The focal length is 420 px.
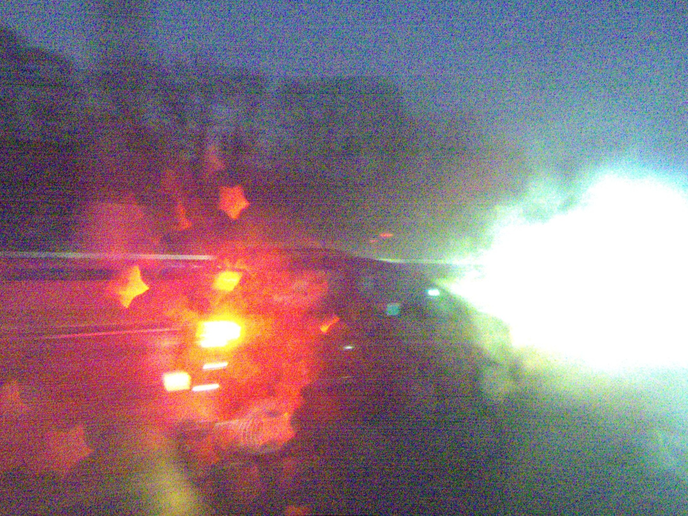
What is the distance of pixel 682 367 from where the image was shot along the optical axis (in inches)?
247

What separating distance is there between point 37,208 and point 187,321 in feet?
123

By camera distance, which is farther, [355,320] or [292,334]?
[355,320]

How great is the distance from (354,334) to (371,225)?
1765 inches

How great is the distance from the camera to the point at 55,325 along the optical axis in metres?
2.58

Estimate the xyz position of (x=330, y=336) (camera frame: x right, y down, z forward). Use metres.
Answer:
(-0.11, 0.60, 3.38)

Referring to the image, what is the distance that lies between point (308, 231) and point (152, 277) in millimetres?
40185

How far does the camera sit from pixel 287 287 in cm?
312

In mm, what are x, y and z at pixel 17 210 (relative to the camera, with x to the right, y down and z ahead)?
(-24639, -3421, 31651)

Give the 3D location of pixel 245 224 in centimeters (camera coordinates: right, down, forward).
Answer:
(-951, -311, 4068)

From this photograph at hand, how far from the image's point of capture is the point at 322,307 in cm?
346

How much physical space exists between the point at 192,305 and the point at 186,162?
51.4 m

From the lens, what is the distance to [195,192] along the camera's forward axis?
40424 millimetres

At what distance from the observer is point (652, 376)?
583 centimetres

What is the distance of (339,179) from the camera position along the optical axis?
60.8 metres

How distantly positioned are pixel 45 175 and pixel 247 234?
58.0 ft

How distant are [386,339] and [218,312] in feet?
4.68

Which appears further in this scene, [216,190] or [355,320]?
[216,190]

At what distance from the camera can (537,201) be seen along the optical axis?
69.6m

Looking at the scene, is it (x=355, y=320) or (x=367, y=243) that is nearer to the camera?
(x=355, y=320)

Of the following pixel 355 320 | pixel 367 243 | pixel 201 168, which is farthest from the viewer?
pixel 201 168

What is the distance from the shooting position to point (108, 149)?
9.71 meters

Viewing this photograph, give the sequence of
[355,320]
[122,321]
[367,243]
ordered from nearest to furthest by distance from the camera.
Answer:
[122,321] → [355,320] → [367,243]
